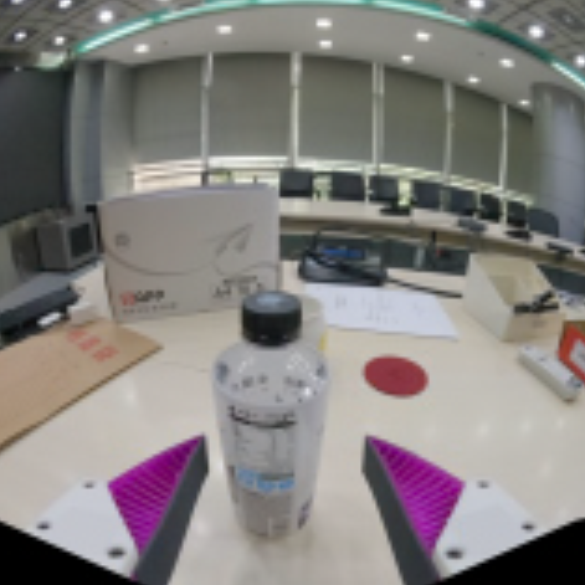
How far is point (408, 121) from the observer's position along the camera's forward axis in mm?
4795

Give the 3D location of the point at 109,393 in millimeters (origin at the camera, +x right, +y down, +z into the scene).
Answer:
(-234, 124, 354)

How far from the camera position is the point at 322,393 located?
0.165m

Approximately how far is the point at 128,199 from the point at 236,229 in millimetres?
192

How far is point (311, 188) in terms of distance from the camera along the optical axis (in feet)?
15.301

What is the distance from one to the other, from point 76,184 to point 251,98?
2943 millimetres

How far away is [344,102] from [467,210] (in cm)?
280.5

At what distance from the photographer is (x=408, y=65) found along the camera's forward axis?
411.3 cm

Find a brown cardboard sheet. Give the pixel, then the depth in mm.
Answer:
(50,378), 359 mm

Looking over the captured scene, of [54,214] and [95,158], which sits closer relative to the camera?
[54,214]

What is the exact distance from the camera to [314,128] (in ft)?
15.701

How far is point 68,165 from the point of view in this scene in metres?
3.319

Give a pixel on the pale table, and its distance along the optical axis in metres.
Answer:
(430, 389), 0.389 metres

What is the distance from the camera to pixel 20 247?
274.3cm

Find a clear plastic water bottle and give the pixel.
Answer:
[266, 426]

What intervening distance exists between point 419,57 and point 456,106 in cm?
149.1

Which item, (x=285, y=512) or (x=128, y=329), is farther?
(x=128, y=329)

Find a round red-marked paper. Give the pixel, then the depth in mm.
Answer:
(389,374), 419 mm

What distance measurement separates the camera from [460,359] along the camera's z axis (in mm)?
457

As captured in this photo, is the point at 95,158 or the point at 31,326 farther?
the point at 95,158

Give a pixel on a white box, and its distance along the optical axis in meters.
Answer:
(191, 247), 0.529 meters

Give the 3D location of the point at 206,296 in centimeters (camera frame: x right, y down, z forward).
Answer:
(-15.4, 0.5, 57.4)
